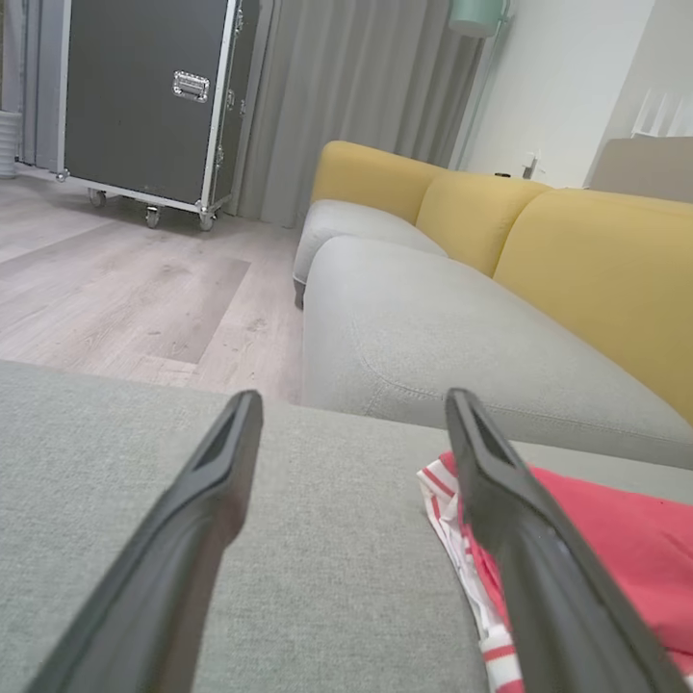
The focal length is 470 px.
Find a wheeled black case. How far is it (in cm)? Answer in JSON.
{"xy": [148, 96], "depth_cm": 211.6}
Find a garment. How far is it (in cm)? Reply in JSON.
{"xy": [649, 568], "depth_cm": 22.9}
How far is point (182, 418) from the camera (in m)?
0.33
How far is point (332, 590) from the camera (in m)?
0.22
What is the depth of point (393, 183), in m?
2.61
